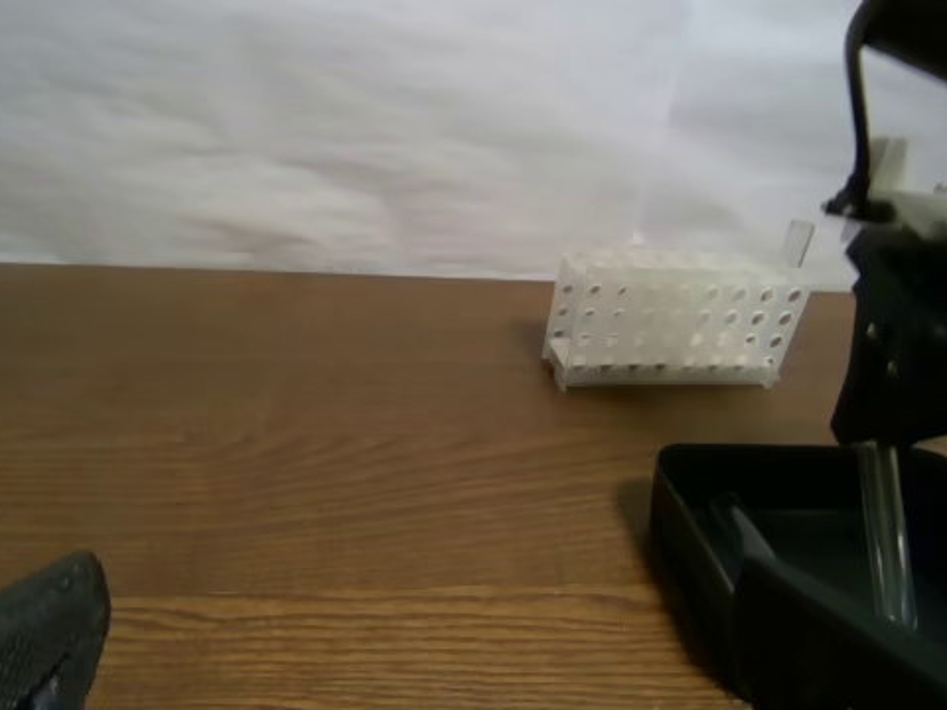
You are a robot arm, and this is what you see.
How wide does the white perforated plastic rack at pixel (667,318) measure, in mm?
approximately 99 mm
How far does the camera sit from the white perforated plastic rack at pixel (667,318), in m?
approximately 0.463 m
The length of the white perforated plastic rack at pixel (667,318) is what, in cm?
approximately 18.7 cm
